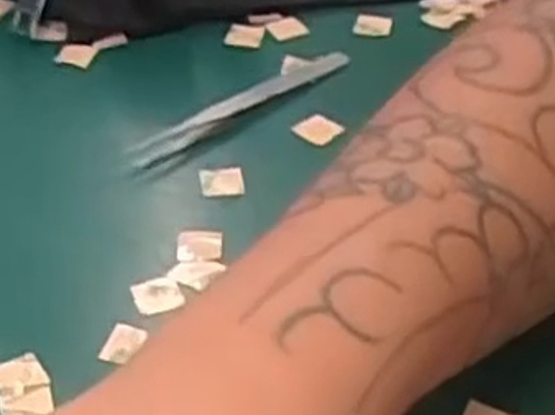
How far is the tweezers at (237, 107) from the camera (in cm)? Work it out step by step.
Opposite edges: (128, 164), (343, 52)
Physical size across the line of sight ≈ 9.6 cm
Apparent size = √((343 − 128)² + (164 − 52)²) = 242 px
Focal length ≈ 1070 px
Depth = focal length × physical size ÷ apparent size = 1070 × 9.6 ÷ 242 = 42.4 cm
